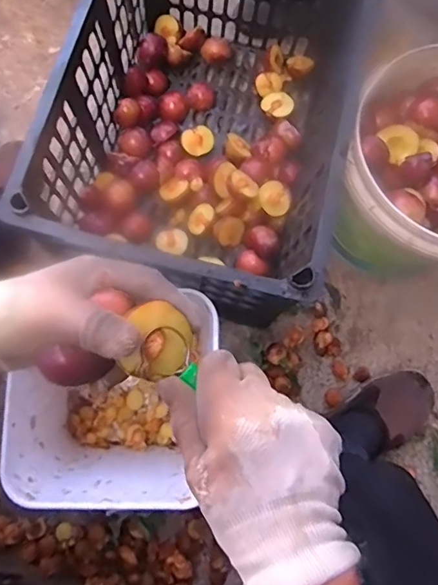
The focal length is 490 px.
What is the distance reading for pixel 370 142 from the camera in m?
0.58

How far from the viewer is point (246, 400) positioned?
287mm

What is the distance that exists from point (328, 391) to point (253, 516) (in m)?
0.51

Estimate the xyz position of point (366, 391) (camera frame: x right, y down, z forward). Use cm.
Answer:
(21.2, 14.0, 73.8)

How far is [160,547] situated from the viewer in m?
0.71

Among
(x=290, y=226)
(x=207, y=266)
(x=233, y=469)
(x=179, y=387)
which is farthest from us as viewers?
(x=290, y=226)

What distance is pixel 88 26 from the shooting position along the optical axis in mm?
543

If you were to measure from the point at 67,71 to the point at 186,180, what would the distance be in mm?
269

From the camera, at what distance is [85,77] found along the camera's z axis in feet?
1.92

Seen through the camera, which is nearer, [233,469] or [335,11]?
[233,469]

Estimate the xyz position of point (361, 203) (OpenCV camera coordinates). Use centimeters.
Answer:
(16.5, -10.5, 56.8)

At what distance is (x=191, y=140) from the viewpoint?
0.77 meters

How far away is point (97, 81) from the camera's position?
0.62 meters

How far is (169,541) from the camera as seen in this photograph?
710 mm

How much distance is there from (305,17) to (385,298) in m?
0.46

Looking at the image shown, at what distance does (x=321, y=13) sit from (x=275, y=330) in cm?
49.3

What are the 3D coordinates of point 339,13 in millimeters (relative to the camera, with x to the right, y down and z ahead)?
(182, -419, 698)

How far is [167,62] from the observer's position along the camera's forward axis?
78.7 cm

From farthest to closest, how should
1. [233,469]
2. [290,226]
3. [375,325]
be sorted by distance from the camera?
[375,325] > [290,226] > [233,469]

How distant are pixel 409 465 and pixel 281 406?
569 millimetres

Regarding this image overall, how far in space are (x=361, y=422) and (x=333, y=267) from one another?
0.777 ft

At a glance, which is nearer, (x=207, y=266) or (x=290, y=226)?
(x=207, y=266)

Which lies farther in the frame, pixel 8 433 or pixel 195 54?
pixel 195 54
